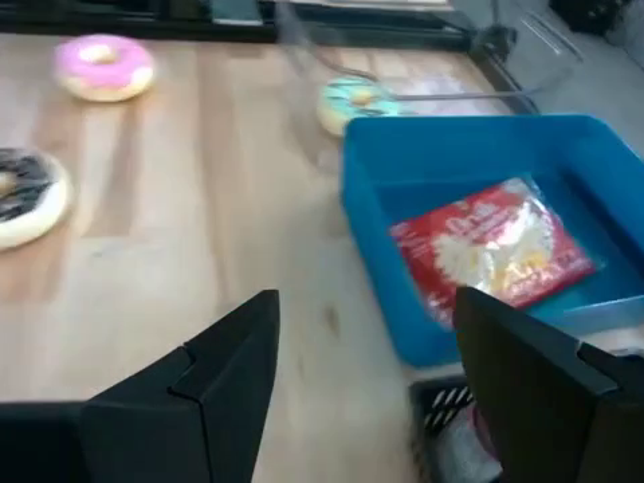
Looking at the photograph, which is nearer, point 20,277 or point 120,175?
point 20,277

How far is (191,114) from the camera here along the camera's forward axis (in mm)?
413

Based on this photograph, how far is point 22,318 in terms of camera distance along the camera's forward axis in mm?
267

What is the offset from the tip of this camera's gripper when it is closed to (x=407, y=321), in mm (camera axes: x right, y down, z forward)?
(37, 29, 148)

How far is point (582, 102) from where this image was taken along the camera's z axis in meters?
2.24

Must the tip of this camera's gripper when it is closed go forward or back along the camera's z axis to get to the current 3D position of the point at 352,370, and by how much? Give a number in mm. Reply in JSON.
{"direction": "forward", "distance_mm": 168}

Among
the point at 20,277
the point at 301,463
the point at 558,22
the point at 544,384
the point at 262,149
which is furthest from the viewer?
the point at 558,22

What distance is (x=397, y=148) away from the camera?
0.36 m

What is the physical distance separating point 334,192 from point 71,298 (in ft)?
0.69

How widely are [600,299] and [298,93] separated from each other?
33.9cm

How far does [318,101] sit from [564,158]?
248mm

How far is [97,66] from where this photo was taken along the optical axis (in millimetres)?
395

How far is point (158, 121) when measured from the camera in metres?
0.40

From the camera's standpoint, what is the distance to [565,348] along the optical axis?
72mm

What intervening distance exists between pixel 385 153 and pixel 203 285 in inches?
7.08

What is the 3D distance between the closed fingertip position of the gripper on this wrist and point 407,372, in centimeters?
19.0

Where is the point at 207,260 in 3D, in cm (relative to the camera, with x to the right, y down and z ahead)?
(-8.1, 1.4, 31.3)

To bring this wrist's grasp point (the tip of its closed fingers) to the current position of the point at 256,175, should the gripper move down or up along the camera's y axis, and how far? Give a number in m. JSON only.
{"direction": "up", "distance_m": 0.075}

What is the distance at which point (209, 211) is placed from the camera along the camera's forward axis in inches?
13.47

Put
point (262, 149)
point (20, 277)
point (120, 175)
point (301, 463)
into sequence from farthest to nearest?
1. point (262, 149)
2. point (120, 175)
3. point (20, 277)
4. point (301, 463)

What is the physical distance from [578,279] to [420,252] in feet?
0.46

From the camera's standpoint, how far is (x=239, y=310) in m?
0.09

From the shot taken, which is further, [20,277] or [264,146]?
[264,146]

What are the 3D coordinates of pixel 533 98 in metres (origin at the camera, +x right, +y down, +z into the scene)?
(0.187, -0.126, 0.376)

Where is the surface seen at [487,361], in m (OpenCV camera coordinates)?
(0.034, 0.025, 0.088)

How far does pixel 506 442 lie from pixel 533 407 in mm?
14
